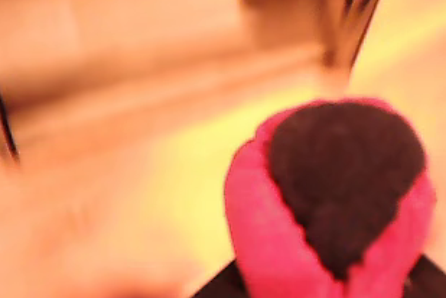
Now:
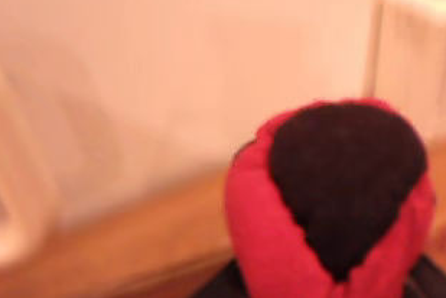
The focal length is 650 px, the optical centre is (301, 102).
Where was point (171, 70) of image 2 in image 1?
out of view
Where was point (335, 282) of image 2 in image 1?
moved
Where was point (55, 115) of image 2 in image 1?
out of view
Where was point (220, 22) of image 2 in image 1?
out of view
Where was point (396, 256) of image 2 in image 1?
on the gripper
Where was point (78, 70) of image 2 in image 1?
out of view
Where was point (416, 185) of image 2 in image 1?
on the gripper
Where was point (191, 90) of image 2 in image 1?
out of view
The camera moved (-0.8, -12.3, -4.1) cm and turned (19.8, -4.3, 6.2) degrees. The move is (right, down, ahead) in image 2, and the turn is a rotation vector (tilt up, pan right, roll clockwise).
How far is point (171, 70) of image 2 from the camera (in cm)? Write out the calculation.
Match in image 1: out of view, so can't triangulate
Depth by eye ~ 55.2 cm
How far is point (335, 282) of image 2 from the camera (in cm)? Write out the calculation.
Match in image 1: it moved, so can't triangulate
Depth by eye ~ 8.9 cm
